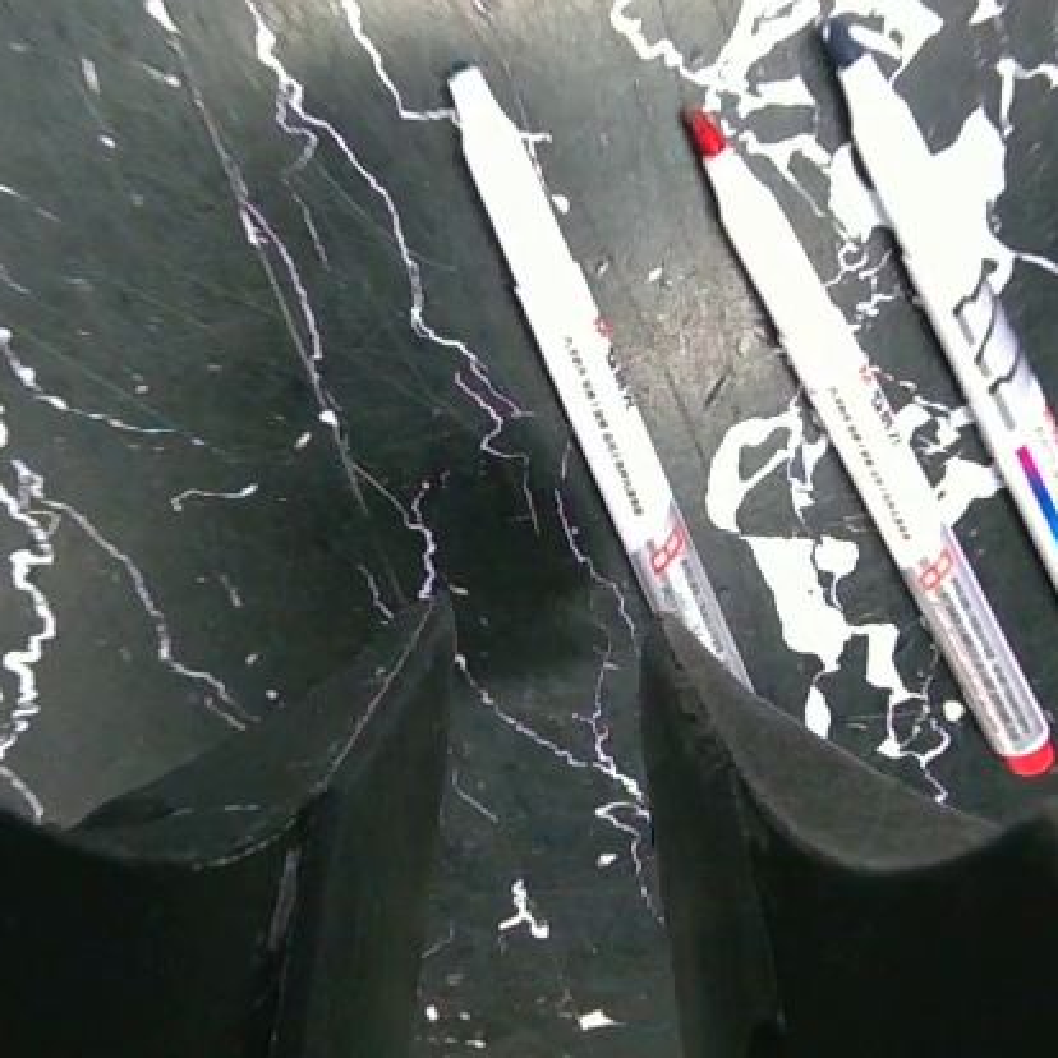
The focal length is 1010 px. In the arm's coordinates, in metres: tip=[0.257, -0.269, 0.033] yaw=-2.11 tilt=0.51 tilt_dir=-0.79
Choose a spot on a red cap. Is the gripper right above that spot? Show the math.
Red cap: pixel (1036, 762)
Going straight down, the gripper lands at: (529, 565)
Offset right in the image: about 0.092 m
Offset up in the image: about -0.041 m
Image right, in the arm's axes = (cos(yaw), sin(yaw)) = (cos(-2.11), sin(-2.11)) = (-0.513, -0.858)
Image up, in the arm's axes = (-sin(yaw), cos(yaw)) = (0.858, -0.513)
Move = offset right * image right + offset up * image up = 0.092 * (-0.513, -0.858) + (-0.041) * (0.858, -0.513) = (-0.082, -0.058) m
Target = tip + move = (0.257, -0.269) + (-0.082, -0.058) = (0.175, -0.327) m
Distance to move = sqrt((-0.082)^2 + (-0.058)^2) = 0.100 m
Lined up (within 0.02 m)? 0.100 >= 0.02, so no
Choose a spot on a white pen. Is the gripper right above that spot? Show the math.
White pen: pixel (831, 361)
Going straight down, the gripper lands at: (529, 565)
Offset right in the image: about 0.045 m
Offset up in the image: about 0.035 m
Image right, in the arm's axes = (cos(yaw), sin(yaw)) = (cos(-2.11), sin(-2.11)) = (-0.513, -0.858)
Image up, in the arm's axes = (-sin(yaw), cos(yaw)) = (0.858, -0.513)
Move = offset right * image right + offset up * image up = 0.045 * (-0.513, -0.858) + 0.035 * (0.858, -0.513) = (0.007, -0.057) m
Target = tip + move = (0.257, -0.269) + (0.007, -0.057) = (0.264, -0.326) m
Distance to move = sqrt(0.007^2 + (-0.057)^2) = 0.057 m
Lined up (within 0.02 m)? 0.057 >= 0.02, so no
